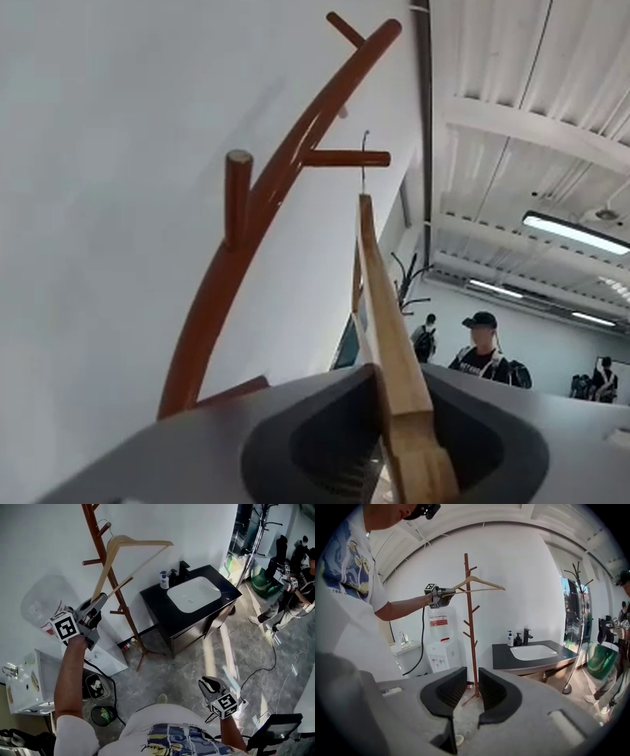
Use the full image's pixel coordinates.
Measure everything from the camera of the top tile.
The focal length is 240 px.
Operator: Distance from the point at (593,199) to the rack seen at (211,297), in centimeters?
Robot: About 265.9 centimeters.
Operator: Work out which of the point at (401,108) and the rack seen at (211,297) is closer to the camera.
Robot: The rack seen at (211,297) is closest.
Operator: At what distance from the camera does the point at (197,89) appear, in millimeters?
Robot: 360 millimeters from the camera.
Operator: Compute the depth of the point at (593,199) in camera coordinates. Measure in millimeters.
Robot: The depth is 1144 millimeters.
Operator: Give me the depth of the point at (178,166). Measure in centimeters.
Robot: Its depth is about 39.0 centimeters.
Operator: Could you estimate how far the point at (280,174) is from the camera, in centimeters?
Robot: Approximately 21.9 centimeters.
